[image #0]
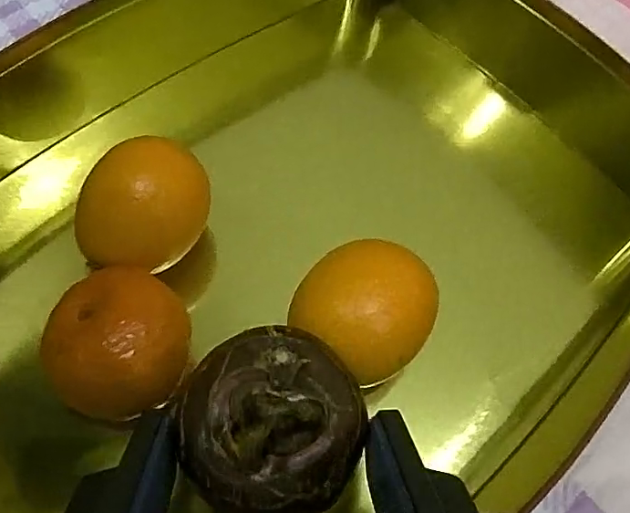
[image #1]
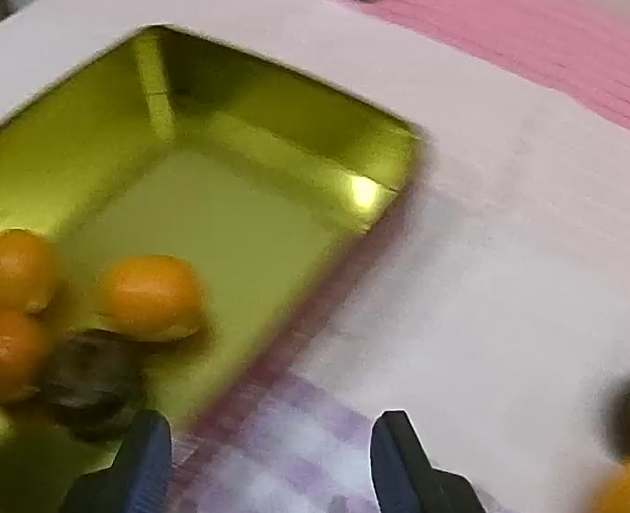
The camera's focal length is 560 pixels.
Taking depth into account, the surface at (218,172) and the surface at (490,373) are 162 mm apart.
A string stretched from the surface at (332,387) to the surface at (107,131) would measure 194 mm.
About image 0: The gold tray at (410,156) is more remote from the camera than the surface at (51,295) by 37 mm.
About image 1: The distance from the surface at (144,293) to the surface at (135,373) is 30 mm.
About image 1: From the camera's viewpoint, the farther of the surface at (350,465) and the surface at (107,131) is the surface at (107,131).
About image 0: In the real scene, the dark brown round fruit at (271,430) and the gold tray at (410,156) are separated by 118 mm, point to point.
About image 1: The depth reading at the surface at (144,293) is 202 mm.
